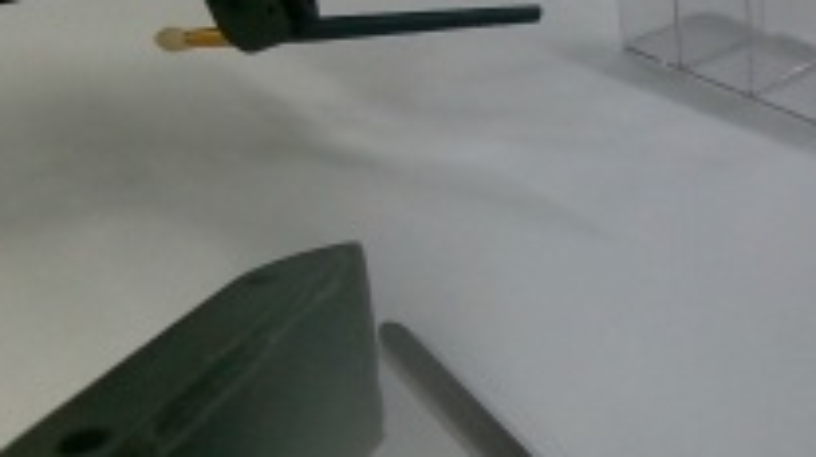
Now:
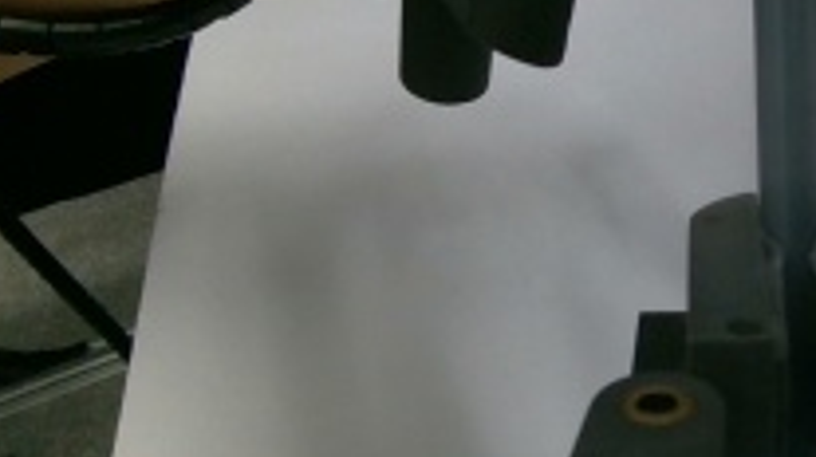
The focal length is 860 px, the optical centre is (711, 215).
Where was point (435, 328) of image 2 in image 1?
[43, 230]
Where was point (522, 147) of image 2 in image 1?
[127, 115]
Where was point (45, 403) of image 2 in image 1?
out of view
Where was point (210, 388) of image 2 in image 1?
out of view
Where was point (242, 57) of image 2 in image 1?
out of view
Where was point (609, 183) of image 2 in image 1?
[210, 126]
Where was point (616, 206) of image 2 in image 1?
[217, 138]
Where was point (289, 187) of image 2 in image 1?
out of view
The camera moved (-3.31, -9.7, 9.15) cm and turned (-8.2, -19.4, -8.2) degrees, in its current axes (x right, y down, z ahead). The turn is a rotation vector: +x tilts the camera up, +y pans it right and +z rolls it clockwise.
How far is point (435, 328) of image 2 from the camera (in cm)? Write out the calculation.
Same point in image 1: (43, 230)
Lens distortion: too large to triangulate
Depth by eye ≈ 24.6 cm
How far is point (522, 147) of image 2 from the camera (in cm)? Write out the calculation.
Same point in image 1: (127, 115)
Lens distortion: small
With the camera's turn undone = (127, 115) rotated by (8.2, 19.4, 8.2) degrees = (498, -44)
Shift in y = -44 - 147 = -191 px
Pixels from centre = -44 - 215 = -259 px
Depth = (focal length * move down - pixels from centre * move ahead) / shift = (860 * (-9.7) - (-259) * 9.15) / (-191) = (-8342 - (-2369.85)) / (-191) = -5972.15 / (-191) = 31.3 cm
